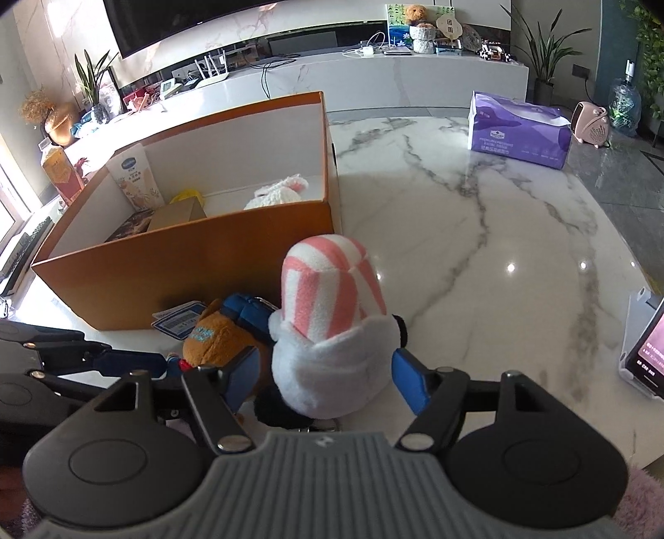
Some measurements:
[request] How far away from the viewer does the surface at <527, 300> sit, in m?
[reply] about 0.240 m
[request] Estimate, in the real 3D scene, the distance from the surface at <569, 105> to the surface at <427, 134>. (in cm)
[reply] about 202.5 cm
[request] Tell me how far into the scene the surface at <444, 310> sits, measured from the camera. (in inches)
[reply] about 9.8 in
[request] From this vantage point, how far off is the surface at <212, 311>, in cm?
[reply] about 22.3 cm
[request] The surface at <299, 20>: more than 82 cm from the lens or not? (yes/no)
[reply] yes
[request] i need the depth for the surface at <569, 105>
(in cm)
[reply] about 140.0 cm
